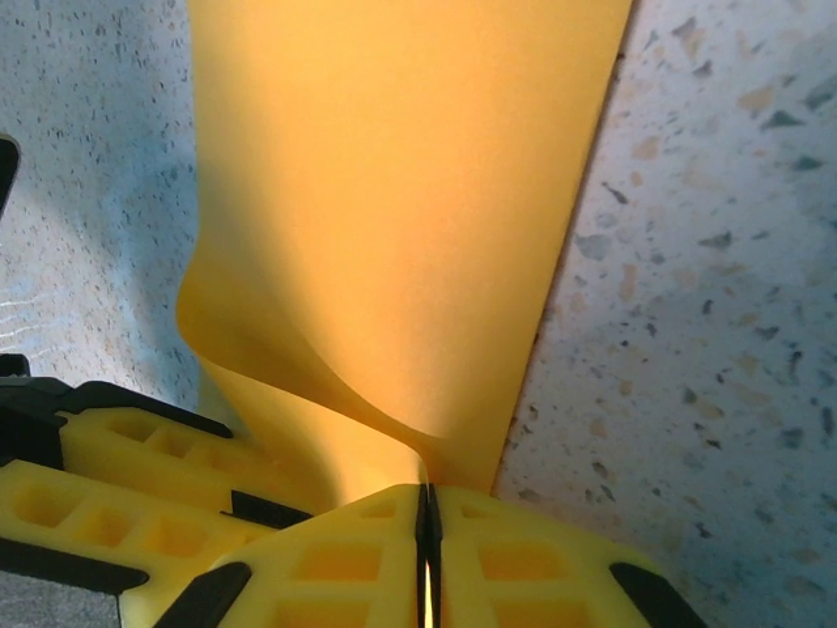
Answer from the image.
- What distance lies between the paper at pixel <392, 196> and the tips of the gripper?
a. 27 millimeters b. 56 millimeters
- b
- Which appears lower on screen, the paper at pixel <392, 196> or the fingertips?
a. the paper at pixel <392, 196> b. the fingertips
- b
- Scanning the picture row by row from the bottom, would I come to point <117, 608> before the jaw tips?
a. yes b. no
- a
